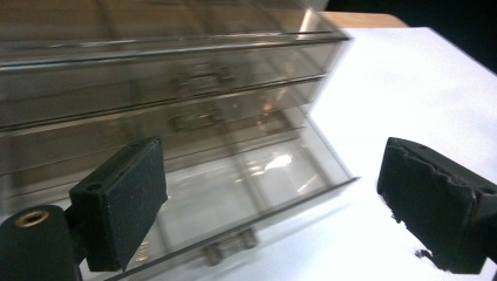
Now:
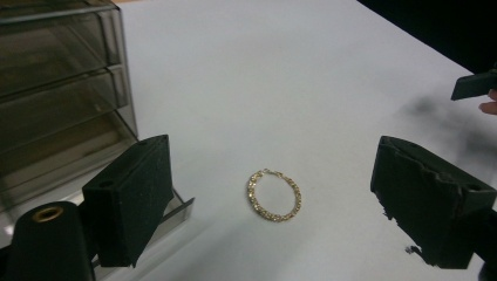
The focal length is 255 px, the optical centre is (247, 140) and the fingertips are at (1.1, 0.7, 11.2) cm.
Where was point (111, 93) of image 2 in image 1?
[305, 94]
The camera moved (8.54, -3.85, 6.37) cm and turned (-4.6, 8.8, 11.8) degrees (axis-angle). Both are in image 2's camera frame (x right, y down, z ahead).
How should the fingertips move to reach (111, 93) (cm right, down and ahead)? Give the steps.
In image 1: (305, 94)
Lens distortion: small
Without the rotation = (305, 94) rotated by (4.6, -8.8, -11.8) degrees = (253, 67)
Parallax in x = 253 − 111 = 142 px
Pixels from centre = 253 − 247 = 6 px
Depth = (focal length × move right − pixels from centre × move ahead) / parallax = (255 × 8.54 − 6 × 6.37) / 142 = (2177.7 − 38.22) / 142 = 2139.48 / 142 = 15.1 cm
Right of the camera = (x − centre x) × depth / focal length = (111 − 247) × 15.1 / 255 = -8.1 cm
Down from the camera = (y − centre y) × depth / focal length = (93 − 140) × 15.1 / 255 = -2.8 cm
From the fingertips = (right, down, depth) − fingertips = (-8.1, -2.8, 15.1) − (1.1, 0.7, 11.2) = (-9.2, -3.5, 3.9) cm
Would closing now pinch that exact spot? no
